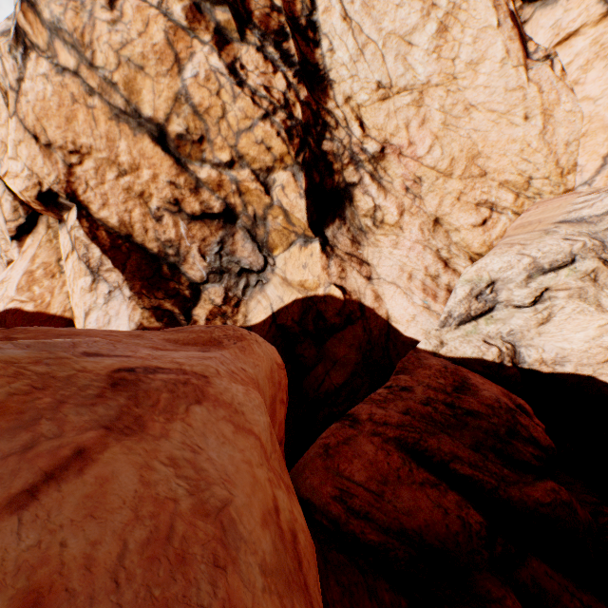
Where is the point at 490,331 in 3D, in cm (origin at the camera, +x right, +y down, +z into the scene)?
(701, 102, 1141)

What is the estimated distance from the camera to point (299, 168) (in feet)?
45.5

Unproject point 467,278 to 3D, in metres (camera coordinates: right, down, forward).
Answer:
(6.18, -0.95, 11.47)

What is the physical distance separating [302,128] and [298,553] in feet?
49.5

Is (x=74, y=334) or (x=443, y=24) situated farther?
(x=443, y=24)

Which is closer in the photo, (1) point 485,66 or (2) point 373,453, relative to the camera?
(2) point 373,453

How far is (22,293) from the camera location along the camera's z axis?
55.3 feet

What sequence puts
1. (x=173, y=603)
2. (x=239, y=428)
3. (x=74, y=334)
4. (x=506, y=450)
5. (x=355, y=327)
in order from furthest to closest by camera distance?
(x=355, y=327), (x=506, y=450), (x=74, y=334), (x=239, y=428), (x=173, y=603)

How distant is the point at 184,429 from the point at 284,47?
1692 cm

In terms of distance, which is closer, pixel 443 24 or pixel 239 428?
pixel 239 428

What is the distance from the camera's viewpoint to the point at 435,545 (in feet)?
19.4

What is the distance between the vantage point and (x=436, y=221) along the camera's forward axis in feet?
47.9

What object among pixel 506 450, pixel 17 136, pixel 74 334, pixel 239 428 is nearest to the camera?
pixel 239 428

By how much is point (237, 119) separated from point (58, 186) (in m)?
9.53

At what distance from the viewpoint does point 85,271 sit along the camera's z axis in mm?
14672

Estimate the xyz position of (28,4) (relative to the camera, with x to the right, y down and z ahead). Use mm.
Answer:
(-10800, -11770, 11938)

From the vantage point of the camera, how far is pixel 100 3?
11.9 metres

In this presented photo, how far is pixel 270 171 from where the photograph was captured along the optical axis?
14.0 meters

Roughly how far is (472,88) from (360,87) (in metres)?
5.36

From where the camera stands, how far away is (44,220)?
18.8 metres

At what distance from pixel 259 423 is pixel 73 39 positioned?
17.6m

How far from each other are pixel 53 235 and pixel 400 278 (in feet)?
66.7

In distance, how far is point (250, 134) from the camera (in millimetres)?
13438
